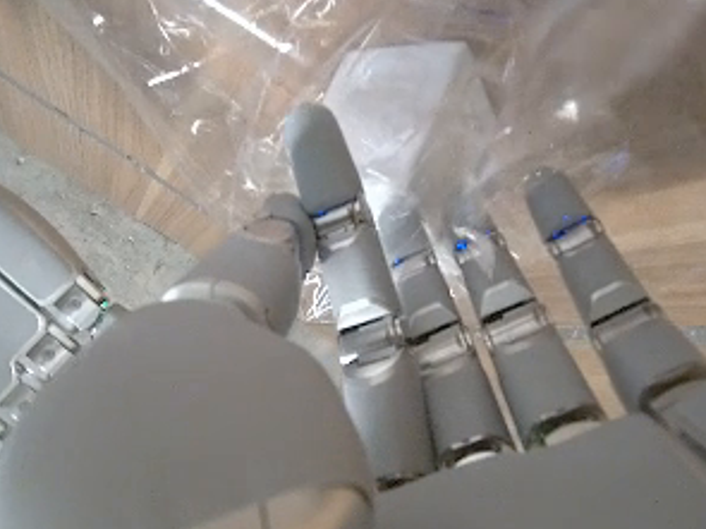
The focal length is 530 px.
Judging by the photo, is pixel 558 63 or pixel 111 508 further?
pixel 558 63

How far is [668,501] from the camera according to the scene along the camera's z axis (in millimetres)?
57

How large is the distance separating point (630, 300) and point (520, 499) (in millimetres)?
63

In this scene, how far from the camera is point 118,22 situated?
26.8 centimetres

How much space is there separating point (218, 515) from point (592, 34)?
15.1 centimetres

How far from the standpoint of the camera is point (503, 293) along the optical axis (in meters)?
0.13

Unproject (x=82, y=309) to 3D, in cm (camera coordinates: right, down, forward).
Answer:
(-10.7, 1.8, 21.2)

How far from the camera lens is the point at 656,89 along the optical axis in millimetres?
161

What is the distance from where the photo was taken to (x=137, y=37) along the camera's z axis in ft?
0.88

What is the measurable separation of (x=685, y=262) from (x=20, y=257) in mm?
263

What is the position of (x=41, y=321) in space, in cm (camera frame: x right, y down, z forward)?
(-11.9, 2.1, 20.4)

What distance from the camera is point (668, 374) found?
0.09 meters

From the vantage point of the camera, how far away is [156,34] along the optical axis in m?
0.25

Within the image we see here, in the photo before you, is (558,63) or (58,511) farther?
(558,63)

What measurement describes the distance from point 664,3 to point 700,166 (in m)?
0.06

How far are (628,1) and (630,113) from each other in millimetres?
36

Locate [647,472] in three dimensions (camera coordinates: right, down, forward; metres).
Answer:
(0.035, 0.023, 0.060)

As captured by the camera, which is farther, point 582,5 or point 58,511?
point 582,5

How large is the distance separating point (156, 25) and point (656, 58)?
196 mm

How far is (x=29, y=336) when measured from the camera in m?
0.20

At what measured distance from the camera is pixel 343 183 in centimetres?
13.2
